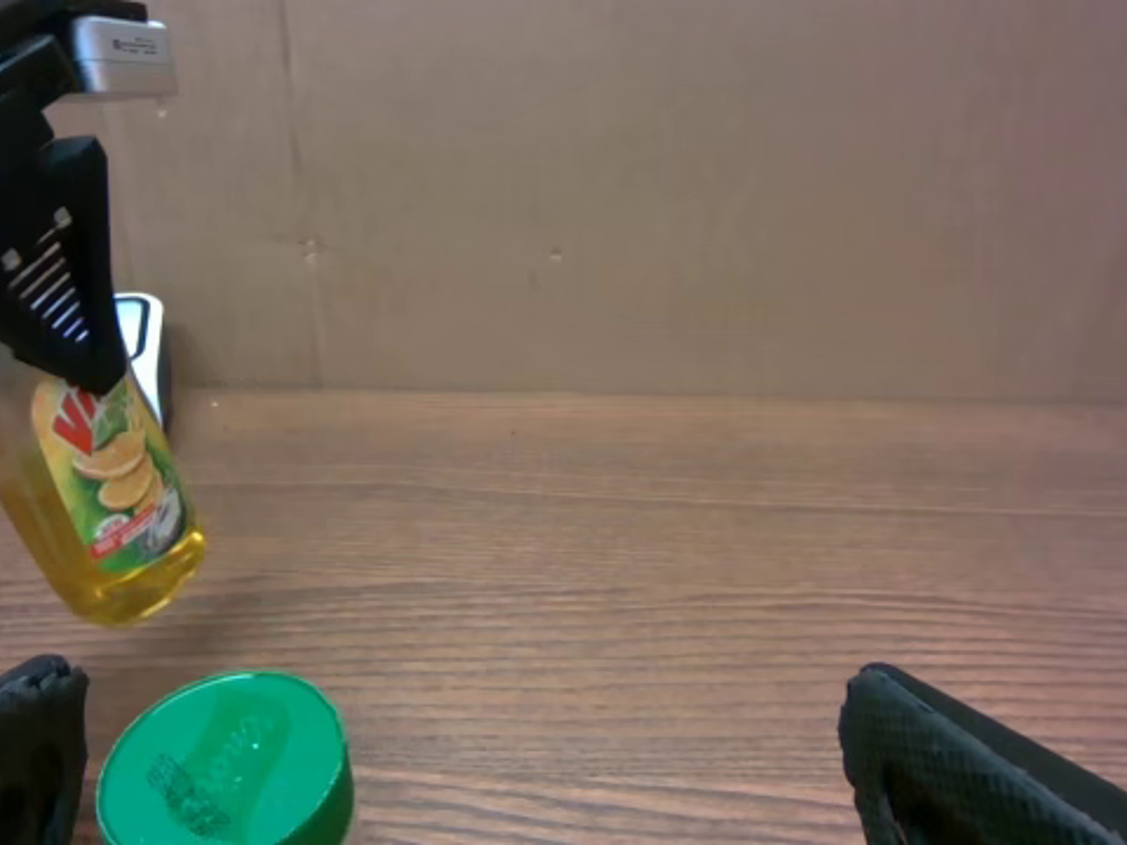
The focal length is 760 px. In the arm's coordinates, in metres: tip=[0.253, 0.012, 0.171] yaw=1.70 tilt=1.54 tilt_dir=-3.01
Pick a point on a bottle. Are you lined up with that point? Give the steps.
Bottle: at (111, 508)
Spot straight below the gripper: below the picture
Error right in the picture ≈ -0.132 m
Error up in the picture ≈ 0.155 m
Picture right, in the arm's axes = (cos(yaw), sin(yaw)) = (cos(1.70), sin(1.70)) = (-0.129, 0.992)
Picture up, in the arm's axes = (-sin(yaw), cos(yaw)) = (-0.992, -0.129)
Move = error right × picture right + error up × picture up = -0.132 × (-0.129, 0.992) + 0.155 × (-0.992, -0.129) = (-0.137, -0.151) m
Goal = tip + move = (0.253, 0.012) + (-0.137, -0.151) = (0.116, -0.139) m
Length of the move = √((-0.137)² + (-0.151)²) = 0.204 m
Lined up (within 0.02 m)? 0.204 ≥ 0.02, so no
